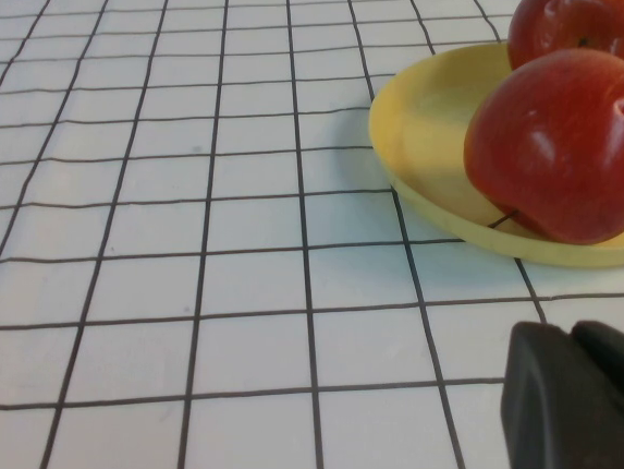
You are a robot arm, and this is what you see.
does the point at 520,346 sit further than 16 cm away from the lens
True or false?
false

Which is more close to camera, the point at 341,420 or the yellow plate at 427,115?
point at 341,420

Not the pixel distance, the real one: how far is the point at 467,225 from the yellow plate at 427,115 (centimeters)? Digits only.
10.8

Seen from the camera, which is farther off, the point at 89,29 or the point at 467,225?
point at 89,29

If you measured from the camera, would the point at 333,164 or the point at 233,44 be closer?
point at 333,164

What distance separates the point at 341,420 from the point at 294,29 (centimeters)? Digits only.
30.9

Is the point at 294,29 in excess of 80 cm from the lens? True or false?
false

